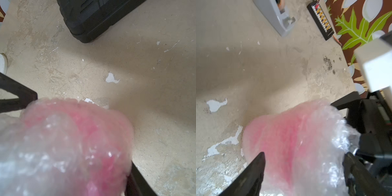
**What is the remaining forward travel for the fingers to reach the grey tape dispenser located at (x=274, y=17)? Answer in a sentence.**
The approach depth from the fingertips to the grey tape dispenser located at (x=274, y=17) is about 285 mm.

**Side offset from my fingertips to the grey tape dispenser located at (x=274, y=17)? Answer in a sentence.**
The off-center distance of the grey tape dispenser located at (x=274, y=17) from the gripper centerline is 80 mm to the left.

